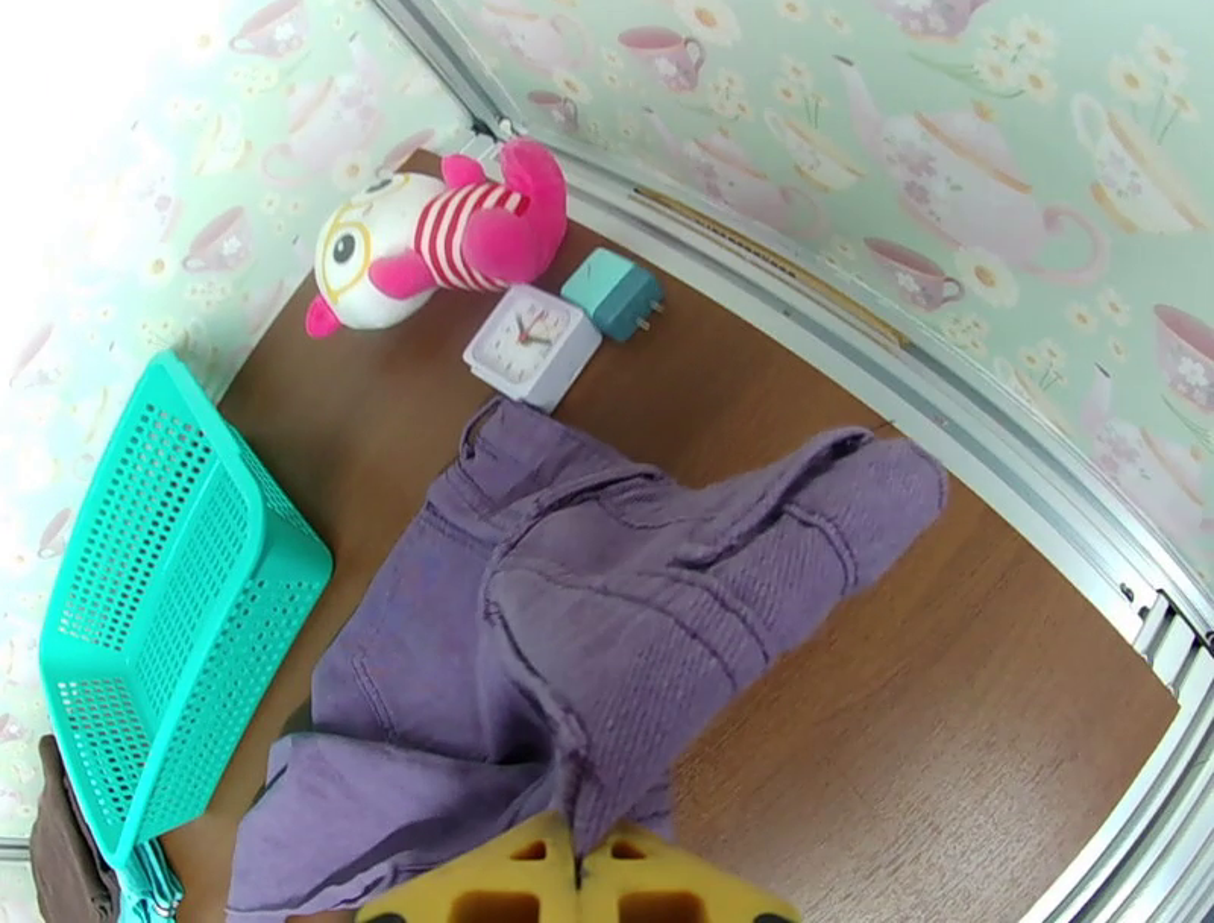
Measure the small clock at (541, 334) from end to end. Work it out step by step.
True size ~ 6.5 cm
Edges: (501, 392), (565, 300)
Apparent size = sqrt((565 - 501)**2 + (392 - 300)**2) = 112 px
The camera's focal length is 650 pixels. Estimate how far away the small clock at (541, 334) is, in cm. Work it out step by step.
Depth = focal length * true size / apparent size = 650 * 6.5 / 112 = 37.7 cm
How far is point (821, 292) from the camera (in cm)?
36.9
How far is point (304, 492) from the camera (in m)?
0.441
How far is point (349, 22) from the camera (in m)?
0.361
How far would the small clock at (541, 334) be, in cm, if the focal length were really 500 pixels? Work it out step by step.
Depth = focal length * true size / apparent size = 500 * 6.5 / 112 = 29.0 cm
